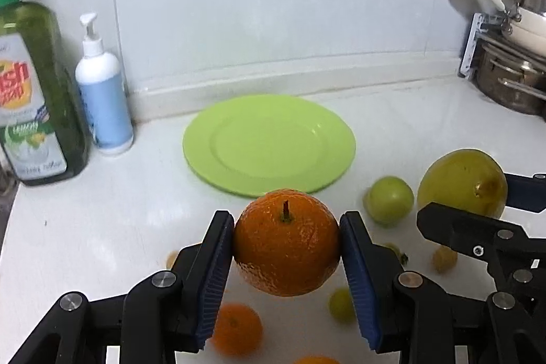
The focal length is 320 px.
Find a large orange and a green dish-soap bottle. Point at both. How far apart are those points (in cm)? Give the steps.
Large orange: pixel (287, 241), depth ≈ 10.0 cm
Green dish-soap bottle: pixel (28, 96), depth ≈ 26.3 cm
Gap across the image ≈ 28.9 cm
Depth gap = 26.3 - 10.0 = 16.3 cm
Distance = sqrt(gap across the image^2 + depth gap^2) = sqrt(28.9^2 + 16.3^2) = 33.2 cm
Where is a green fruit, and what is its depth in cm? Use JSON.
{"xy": [387, 201], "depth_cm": 29.8}
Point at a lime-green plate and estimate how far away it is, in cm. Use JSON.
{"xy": [268, 143], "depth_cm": 42.4}
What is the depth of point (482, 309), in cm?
6.4
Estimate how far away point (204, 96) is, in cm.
48.5
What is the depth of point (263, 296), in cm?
24.7
